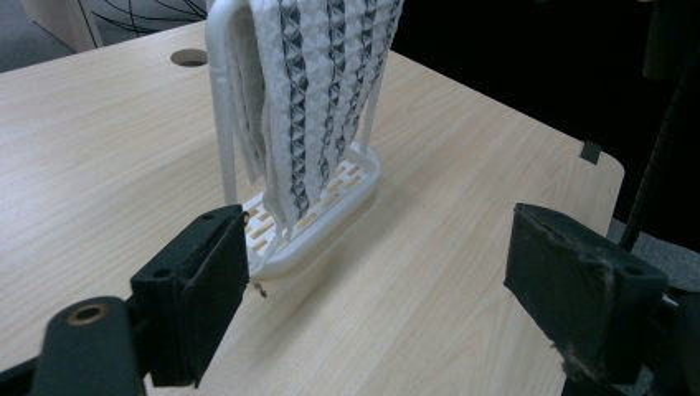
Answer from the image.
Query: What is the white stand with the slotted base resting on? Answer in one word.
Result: table
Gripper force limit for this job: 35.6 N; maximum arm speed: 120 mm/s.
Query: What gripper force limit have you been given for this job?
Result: 35.6 N
Query: Give me the range from the camera to the rack seen at [220, 106]. (in millimeters)
Result: 158 millimeters
Query: State how much farther from the camera the surface at [86, 182] is than the surface at [0, 287]. (in millimeters)
Result: 68 millimeters
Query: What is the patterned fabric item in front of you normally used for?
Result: drying or wiping things
Query: What is the distance between the rack seen at [220, 106] and the cloth seen at [321, 75], measured point to point in millimeters?
Result: 52 millimeters
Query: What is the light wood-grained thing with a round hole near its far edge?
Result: a table
Query: Is it the case that the cloth seen at [321, 75] lies farther from the camera than the surface at [393, 23]? True or false?
Result: false
